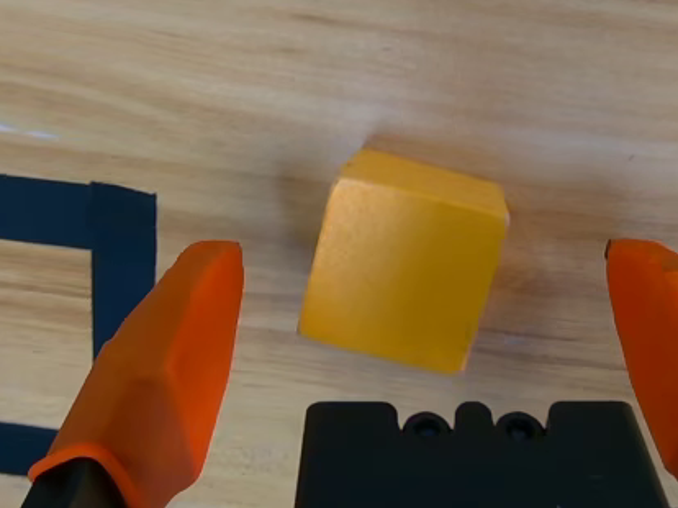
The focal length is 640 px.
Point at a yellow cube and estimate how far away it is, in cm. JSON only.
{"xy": [411, 233], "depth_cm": 13.6}
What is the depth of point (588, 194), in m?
0.17
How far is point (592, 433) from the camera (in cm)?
7.9
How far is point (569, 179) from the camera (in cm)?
17.1
